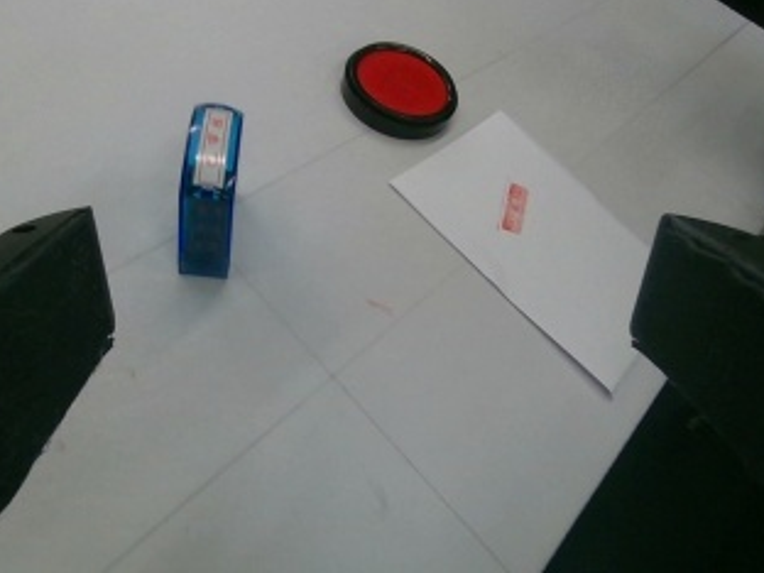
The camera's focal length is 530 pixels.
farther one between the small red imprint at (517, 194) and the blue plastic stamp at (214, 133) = The small red imprint
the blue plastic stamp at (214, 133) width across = 2 centimetres
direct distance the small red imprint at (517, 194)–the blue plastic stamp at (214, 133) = 18 centimetres
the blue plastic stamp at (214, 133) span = 7 centimetres
